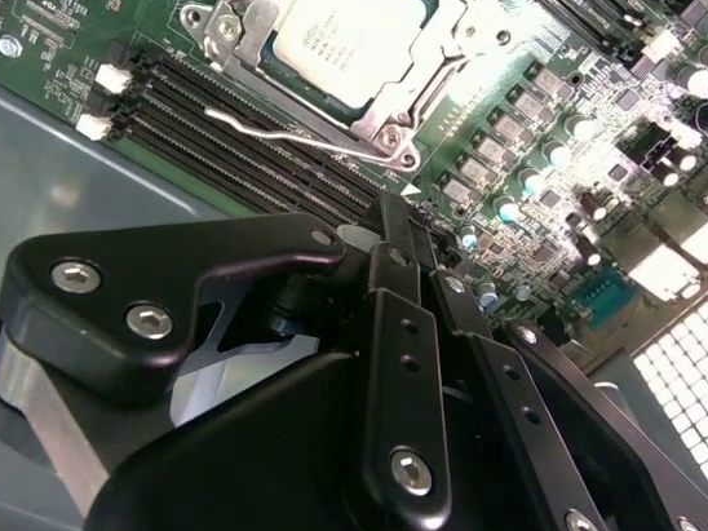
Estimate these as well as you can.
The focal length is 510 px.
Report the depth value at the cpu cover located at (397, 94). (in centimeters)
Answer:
about 18.3 centimetres
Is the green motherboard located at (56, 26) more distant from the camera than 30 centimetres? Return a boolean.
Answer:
false
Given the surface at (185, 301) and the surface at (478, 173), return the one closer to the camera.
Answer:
the surface at (185, 301)
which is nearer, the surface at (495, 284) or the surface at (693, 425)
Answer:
the surface at (693, 425)
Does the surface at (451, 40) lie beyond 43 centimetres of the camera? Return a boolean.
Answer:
false
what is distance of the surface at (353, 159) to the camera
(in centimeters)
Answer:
about 20.3 centimetres
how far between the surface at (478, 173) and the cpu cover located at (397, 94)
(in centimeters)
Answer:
about 4.5 centimetres
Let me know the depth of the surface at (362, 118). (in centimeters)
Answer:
about 18.8 centimetres
